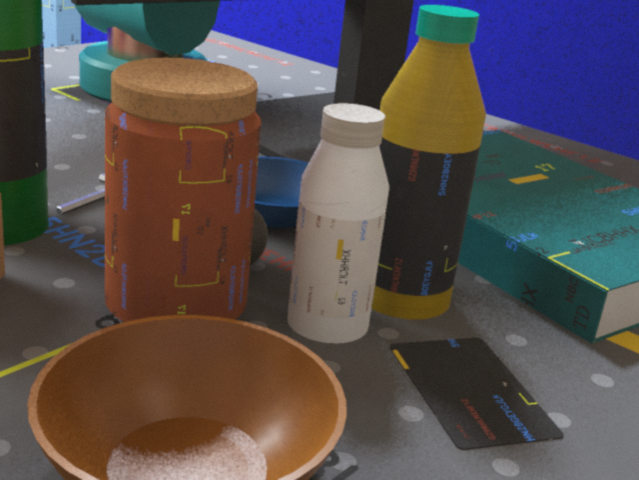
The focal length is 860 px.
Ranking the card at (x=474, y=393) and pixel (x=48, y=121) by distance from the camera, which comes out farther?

pixel (x=48, y=121)

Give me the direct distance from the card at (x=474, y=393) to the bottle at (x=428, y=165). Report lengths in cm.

11.6

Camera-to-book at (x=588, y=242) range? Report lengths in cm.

51.3

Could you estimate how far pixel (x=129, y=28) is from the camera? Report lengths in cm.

76.1

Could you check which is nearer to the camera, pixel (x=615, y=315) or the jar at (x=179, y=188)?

jar at (x=179, y=188)

